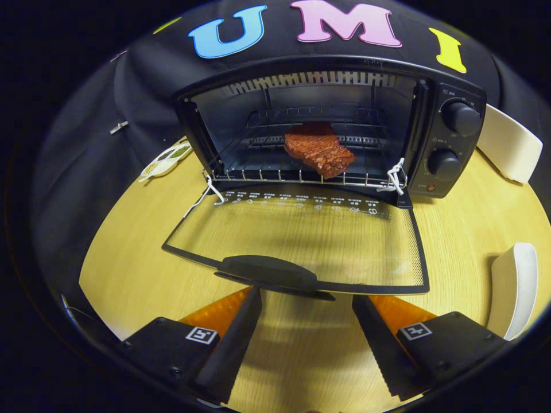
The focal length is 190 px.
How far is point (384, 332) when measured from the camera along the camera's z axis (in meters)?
0.06

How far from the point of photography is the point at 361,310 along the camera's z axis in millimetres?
105

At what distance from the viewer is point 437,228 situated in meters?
0.16

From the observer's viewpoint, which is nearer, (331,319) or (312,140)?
(331,319)

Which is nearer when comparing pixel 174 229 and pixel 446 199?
pixel 446 199

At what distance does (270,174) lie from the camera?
0.704 feet

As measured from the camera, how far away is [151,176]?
1.427 feet

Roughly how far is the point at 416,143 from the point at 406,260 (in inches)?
5.25

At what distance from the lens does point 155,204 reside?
1.075 feet

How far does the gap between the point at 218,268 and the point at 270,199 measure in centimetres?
12.0

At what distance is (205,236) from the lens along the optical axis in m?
0.23

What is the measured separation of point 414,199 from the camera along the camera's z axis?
0.20 m

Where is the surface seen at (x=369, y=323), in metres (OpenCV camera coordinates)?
(0.056, 0.085, 0.084)

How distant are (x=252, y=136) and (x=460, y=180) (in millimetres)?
367

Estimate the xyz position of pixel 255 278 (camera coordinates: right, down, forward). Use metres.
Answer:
(-0.021, 0.077, 0.165)

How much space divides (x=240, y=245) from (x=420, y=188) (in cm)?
21.8

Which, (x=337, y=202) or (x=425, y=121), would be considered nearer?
(x=425, y=121)
